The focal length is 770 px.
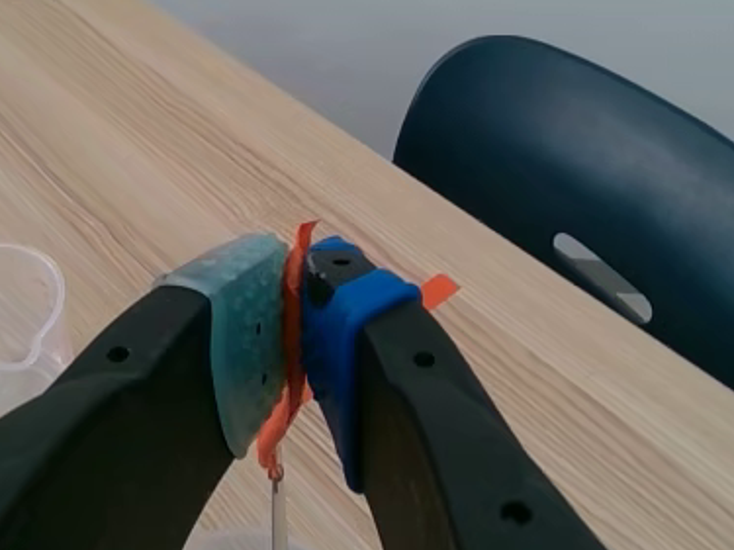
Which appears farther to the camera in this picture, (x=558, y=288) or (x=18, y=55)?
(x=18, y=55)

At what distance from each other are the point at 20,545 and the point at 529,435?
43.5 cm

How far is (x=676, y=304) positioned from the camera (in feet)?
1.917

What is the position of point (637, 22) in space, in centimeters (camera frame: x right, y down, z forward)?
(39.5, -37.0, 110.5)

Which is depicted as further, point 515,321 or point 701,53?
point 701,53

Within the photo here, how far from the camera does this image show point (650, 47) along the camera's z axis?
3.710 feet

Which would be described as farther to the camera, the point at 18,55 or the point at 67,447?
the point at 18,55

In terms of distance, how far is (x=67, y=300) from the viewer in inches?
20.70

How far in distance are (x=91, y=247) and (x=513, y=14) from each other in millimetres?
816

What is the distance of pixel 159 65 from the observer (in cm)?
73.2

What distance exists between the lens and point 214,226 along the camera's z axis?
0.584 m

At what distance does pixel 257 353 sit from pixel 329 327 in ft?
0.050

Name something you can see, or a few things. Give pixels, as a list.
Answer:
- plate (278, 539)

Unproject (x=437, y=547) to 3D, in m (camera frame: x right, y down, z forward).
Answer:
(0.006, 0.024, 0.069)

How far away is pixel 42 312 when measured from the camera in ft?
1.425

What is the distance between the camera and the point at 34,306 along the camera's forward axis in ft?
1.429

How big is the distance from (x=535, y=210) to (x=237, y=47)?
75.7cm

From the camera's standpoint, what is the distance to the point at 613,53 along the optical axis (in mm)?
1148
